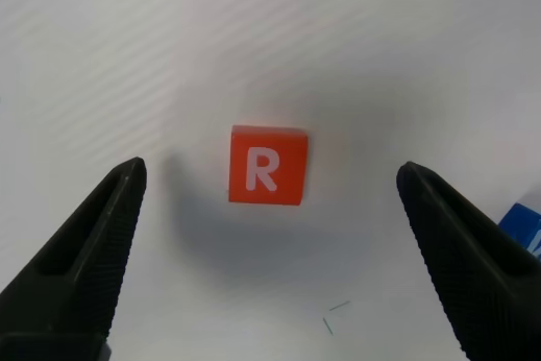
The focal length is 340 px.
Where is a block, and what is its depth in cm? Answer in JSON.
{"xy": [268, 148], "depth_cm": 12.8}
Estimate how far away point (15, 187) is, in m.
0.150
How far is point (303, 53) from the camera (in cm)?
13.1
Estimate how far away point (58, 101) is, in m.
0.137
